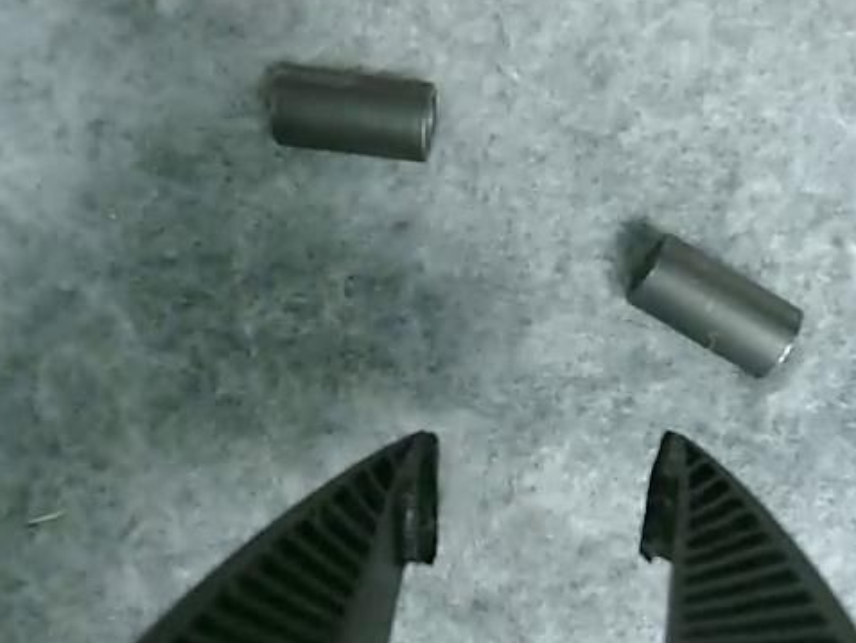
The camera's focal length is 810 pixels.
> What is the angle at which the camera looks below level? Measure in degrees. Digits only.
81
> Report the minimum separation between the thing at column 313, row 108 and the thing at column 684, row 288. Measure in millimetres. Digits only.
52
